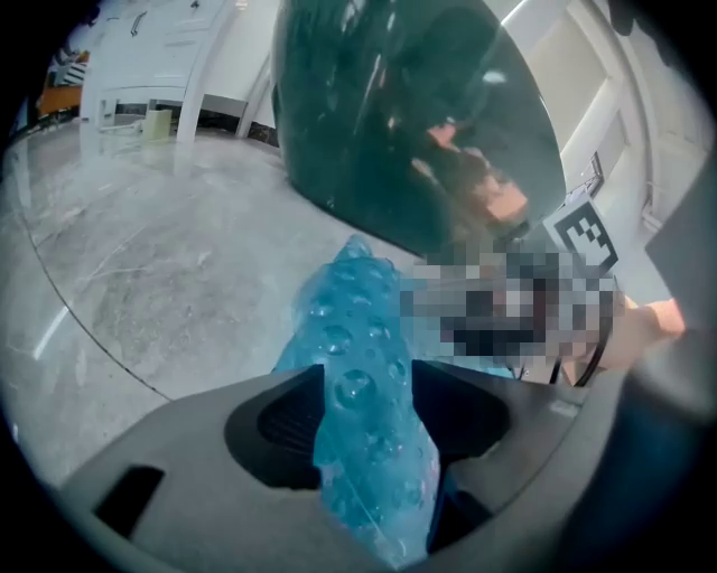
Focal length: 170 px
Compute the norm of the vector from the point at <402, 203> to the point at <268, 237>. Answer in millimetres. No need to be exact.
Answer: About 299 mm.
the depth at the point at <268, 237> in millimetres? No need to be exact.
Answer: About 250 mm.
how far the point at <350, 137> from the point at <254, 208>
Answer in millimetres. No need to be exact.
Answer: About 228 mm.
